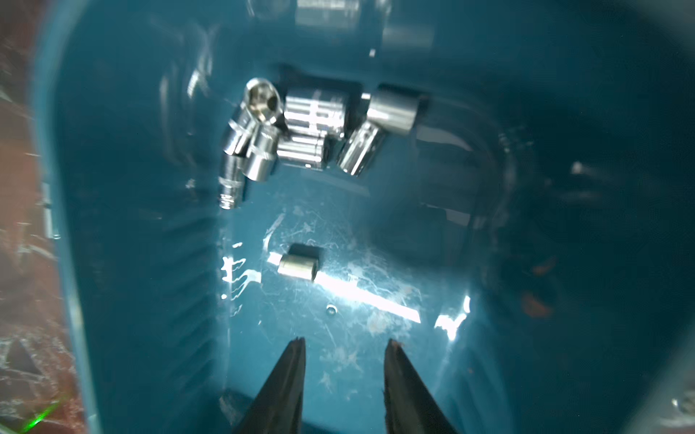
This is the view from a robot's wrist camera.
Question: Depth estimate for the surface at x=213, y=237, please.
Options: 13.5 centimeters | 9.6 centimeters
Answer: 13.5 centimeters

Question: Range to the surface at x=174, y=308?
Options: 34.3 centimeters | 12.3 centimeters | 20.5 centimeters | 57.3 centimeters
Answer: 12.3 centimeters

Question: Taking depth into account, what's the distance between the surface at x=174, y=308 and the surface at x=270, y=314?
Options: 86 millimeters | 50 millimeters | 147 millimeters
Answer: 50 millimeters

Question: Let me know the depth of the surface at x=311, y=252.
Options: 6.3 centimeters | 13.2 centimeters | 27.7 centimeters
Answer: 13.2 centimeters

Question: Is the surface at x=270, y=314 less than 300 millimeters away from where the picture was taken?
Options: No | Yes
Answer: Yes

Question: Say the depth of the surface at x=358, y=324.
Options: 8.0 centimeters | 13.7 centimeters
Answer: 13.7 centimeters

